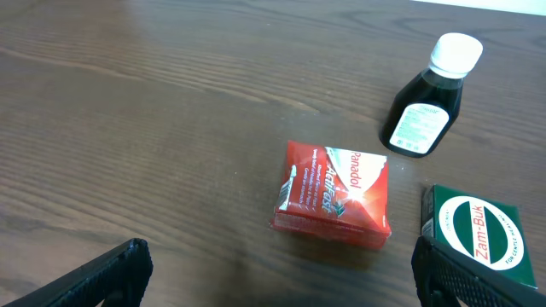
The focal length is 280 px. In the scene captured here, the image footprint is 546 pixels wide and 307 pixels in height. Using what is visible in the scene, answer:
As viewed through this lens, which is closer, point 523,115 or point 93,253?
point 93,253

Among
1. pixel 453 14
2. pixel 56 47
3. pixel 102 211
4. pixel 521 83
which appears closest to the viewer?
pixel 102 211

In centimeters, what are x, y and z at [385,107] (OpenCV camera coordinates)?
(12.6, -5.4, 31.7)

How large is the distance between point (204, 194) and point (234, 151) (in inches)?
2.09

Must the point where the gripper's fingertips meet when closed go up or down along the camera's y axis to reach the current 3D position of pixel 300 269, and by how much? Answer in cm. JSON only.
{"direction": "down", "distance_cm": 5.2}

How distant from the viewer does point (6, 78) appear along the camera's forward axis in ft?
1.117

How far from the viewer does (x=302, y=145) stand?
0.236m

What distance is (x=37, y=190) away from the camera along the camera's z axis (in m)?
0.242

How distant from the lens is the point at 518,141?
287mm

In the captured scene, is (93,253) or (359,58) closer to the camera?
(93,253)

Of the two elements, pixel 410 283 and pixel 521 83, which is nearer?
pixel 410 283

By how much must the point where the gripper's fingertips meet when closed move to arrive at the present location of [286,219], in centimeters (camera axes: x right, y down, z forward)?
(0.9, 1.6, 11.4)

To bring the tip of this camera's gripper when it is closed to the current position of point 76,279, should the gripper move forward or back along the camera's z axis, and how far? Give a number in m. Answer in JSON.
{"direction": "back", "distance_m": 0.030}

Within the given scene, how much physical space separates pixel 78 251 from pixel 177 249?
0.249 feet

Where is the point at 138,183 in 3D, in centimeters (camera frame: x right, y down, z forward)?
(-12.3, 2.7, 24.8)

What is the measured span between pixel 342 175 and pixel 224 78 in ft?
0.680

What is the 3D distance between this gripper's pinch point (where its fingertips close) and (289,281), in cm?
11.9

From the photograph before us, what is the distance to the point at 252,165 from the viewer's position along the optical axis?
0.862ft

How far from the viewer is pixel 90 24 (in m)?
0.429

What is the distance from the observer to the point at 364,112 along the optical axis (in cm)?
31.1

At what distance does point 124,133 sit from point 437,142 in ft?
1.008

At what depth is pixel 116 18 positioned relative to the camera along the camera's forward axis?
0.442 m

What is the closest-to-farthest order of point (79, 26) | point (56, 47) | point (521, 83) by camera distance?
point (521, 83) < point (56, 47) < point (79, 26)

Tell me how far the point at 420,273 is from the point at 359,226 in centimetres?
10.3

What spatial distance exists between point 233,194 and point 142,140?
4.59 inches

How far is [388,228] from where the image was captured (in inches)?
7.70

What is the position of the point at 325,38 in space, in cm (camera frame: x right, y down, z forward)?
(7.4, -17.1, 41.0)
